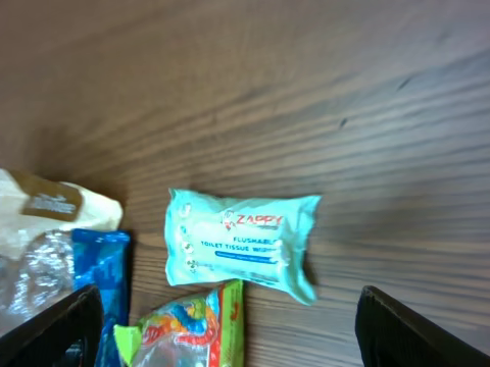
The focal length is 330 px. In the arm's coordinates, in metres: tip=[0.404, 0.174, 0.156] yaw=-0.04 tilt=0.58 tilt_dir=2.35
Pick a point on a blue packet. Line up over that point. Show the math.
Blue packet: at (100, 248)
Going straight down, the gripper lands at: (325, 219)
Offset right in the image ≈ -0.203 m
Offset up in the image ≈ -0.040 m
Image right, in the arm's axes = (cos(yaw), sin(yaw)) = (cos(-0.04), sin(-0.04)) = (0.999, -0.040)
Image up, in the arm's axes = (-sin(yaw), cos(yaw)) = (0.040, 0.999)
Move = offset right · image right + offset up · image up = -0.203 · (0.999, -0.040) + (-0.040) · (0.040, 0.999) = (-0.204, -0.032) m
Target = tip + move = (0.404, 0.174) + (-0.204, -0.032) = (0.200, 0.142) m
Distance to move = √((-0.204)² + (-0.032)²) = 0.206 m
Already lined up (within 0.02 m)? 0.206 ≥ 0.02, so no
